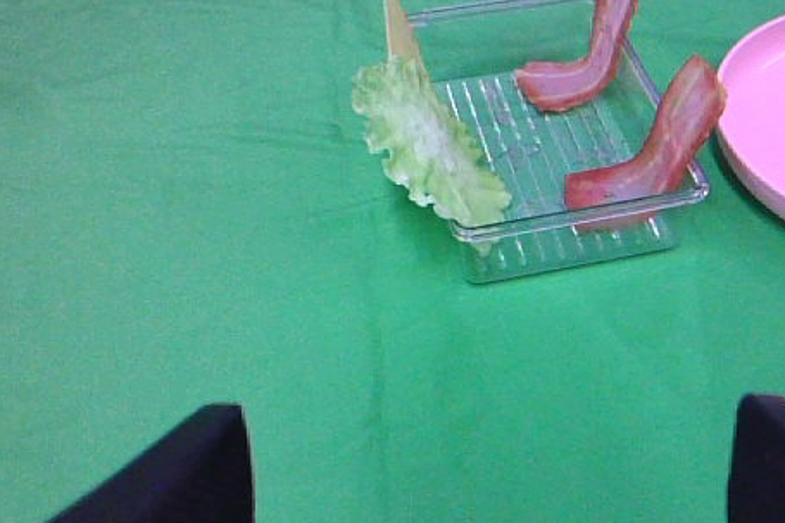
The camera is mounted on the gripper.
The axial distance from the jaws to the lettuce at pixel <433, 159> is 31.3 centimetres.
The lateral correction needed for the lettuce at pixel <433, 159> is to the left.
